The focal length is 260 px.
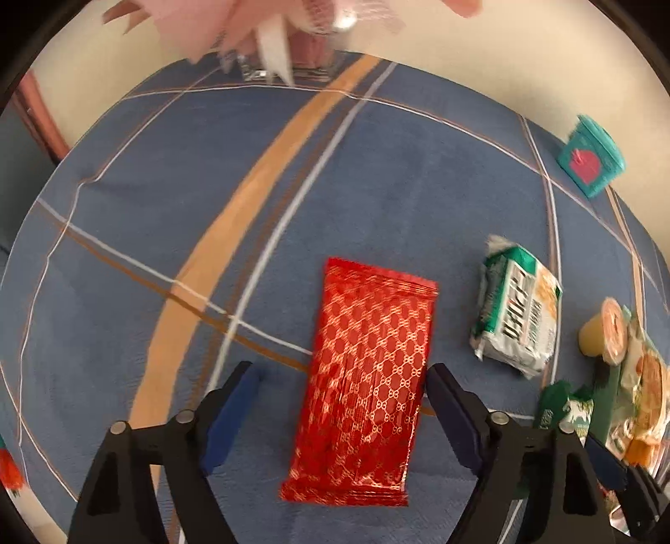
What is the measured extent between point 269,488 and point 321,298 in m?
0.102

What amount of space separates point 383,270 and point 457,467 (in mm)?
116

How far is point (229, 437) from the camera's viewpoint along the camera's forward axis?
2.84 inches

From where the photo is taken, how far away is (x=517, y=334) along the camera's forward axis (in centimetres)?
10.5

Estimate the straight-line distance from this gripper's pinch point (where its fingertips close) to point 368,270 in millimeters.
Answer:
50

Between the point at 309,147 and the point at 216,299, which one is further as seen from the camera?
the point at 309,147

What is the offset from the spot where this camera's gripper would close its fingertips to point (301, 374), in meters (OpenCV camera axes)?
(-0.018, 0.003, -0.013)

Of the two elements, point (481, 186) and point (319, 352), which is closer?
point (319, 352)

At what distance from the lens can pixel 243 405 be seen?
8.8cm

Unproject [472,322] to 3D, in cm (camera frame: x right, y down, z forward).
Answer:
(7.6, 1.6, 13.1)

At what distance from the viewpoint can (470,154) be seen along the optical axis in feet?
0.578

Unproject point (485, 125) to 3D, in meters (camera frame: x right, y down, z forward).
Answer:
(0.159, -0.184, 0.201)

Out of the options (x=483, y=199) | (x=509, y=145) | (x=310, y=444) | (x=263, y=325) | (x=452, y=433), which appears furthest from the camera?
(x=509, y=145)

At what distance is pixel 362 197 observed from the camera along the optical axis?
0.151m

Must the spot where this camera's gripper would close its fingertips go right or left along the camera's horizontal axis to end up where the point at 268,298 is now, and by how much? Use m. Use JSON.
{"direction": "left", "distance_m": 0.036}

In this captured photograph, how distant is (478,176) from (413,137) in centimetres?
6.2

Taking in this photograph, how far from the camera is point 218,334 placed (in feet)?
0.393

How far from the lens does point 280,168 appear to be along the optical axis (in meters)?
0.156

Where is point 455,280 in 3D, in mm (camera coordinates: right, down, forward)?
(67, -8, 138)

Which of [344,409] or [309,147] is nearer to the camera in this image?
[344,409]

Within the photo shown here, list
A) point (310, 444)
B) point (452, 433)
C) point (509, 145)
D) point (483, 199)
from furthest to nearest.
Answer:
point (509, 145)
point (483, 199)
point (310, 444)
point (452, 433)

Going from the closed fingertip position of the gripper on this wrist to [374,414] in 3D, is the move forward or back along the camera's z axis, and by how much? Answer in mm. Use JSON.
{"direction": "back", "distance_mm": 25}

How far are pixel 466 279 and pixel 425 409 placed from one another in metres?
0.077

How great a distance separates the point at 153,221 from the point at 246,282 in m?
0.092

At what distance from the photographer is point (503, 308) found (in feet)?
0.354

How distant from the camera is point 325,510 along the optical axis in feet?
0.309

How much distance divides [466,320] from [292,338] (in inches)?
3.72
